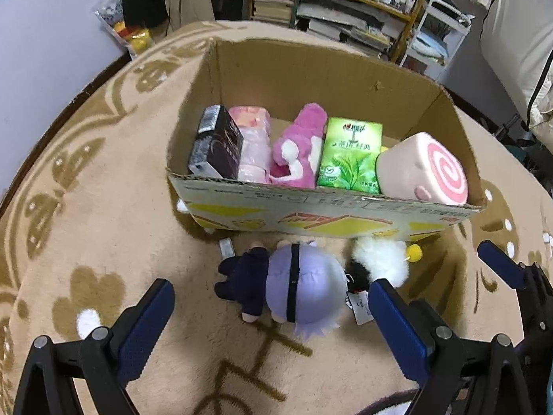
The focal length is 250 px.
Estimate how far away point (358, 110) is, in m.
0.248
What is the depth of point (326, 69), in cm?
20.3
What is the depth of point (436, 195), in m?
0.145
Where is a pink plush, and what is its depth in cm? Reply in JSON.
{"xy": [300, 143], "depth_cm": 20.4}
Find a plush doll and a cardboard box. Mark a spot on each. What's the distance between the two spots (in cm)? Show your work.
Plush doll: pixel (300, 281), depth ≈ 17.2 cm
Cardboard box: pixel (276, 75), depth ≈ 21.5 cm
Gap in the image plane ≈ 18.5 cm
Depth gap = 21.5 − 17.2 = 4.3 cm
Straight-line distance = √(gap in the image plane² + depth gap²) = √(18.5² + 4.3²) = 19.0 cm
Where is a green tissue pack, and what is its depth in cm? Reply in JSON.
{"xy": [353, 142], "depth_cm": 20.0}
